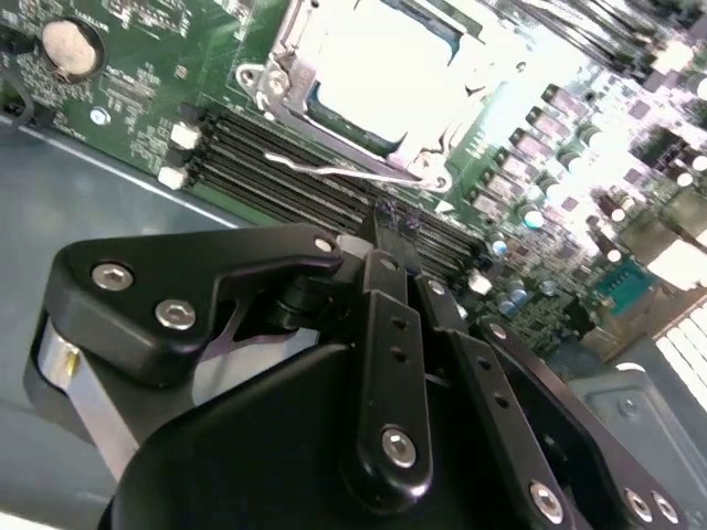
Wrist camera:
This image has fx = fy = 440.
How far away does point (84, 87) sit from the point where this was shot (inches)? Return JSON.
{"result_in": 7.3}

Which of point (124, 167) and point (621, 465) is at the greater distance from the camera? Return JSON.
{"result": "point (124, 167)"}

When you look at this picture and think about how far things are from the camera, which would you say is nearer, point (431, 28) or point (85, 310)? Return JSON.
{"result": "point (85, 310)"}

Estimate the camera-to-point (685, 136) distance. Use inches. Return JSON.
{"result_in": 7.1}

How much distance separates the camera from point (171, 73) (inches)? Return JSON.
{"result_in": 7.1}

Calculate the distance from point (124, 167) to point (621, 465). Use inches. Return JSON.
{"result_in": 8.4}

